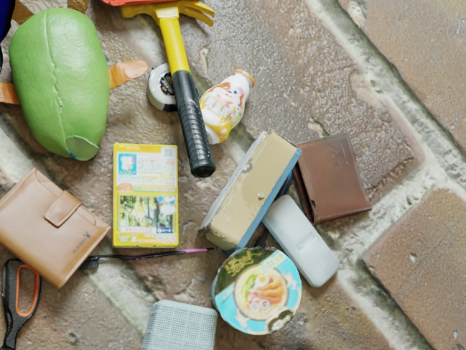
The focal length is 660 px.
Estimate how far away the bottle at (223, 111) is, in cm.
92.2
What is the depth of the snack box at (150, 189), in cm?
89.2
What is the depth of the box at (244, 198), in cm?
89.8
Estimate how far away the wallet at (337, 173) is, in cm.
95.9
